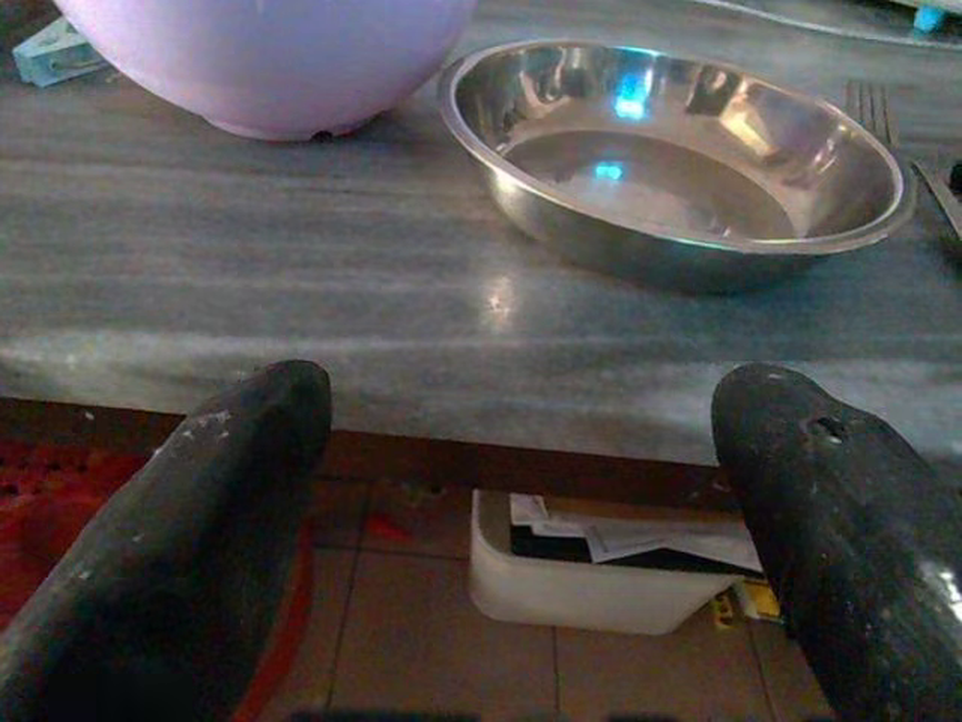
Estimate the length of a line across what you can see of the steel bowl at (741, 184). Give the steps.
Physical size ≈ 12.4 cm
Edge pixels: (450, 130), (908, 215)
Size in pixels = √((908 − 450)² + (215 − 130)²) = 466 px
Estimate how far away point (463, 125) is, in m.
0.17
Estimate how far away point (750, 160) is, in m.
0.23
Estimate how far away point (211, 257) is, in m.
0.17
